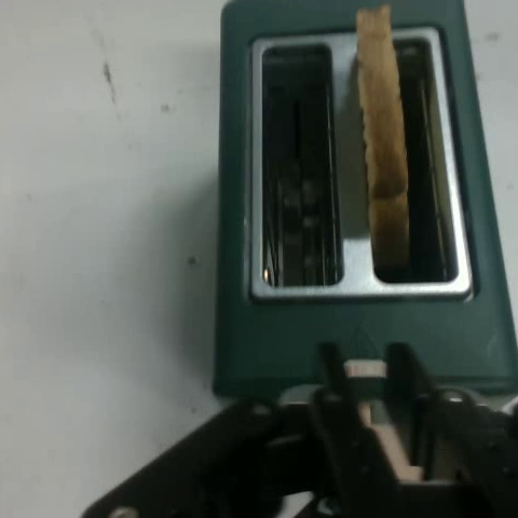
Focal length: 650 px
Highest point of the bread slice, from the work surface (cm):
22.0
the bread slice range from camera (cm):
25.4
